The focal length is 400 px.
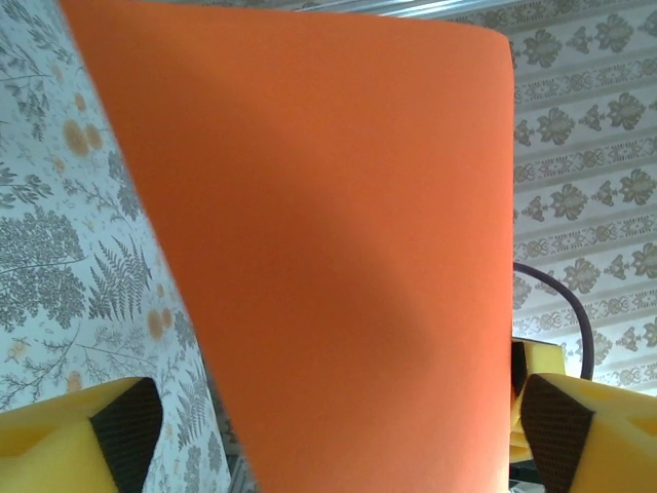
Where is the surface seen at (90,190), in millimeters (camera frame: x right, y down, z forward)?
(-262, -61, 430)

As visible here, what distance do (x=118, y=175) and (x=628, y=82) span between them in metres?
0.81

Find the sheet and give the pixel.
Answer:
(329, 236)

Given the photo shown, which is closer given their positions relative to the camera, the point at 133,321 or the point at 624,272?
the point at 133,321

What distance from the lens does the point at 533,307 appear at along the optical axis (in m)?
0.67

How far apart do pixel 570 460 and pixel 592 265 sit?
2.399ft

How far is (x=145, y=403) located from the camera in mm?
84

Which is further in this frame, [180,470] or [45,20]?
[180,470]

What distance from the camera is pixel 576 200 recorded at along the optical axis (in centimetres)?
67.2

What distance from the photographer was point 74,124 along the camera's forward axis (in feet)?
1.40

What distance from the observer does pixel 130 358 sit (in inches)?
17.27

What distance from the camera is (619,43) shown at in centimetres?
65.9

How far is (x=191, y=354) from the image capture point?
61.7cm

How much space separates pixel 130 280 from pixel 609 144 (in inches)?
30.10

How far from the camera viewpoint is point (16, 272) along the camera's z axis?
30.3cm

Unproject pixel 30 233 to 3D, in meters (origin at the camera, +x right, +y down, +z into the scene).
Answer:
(-0.249, -0.011, 0.327)

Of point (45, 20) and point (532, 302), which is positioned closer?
point (45, 20)

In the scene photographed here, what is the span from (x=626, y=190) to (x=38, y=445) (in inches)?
32.66
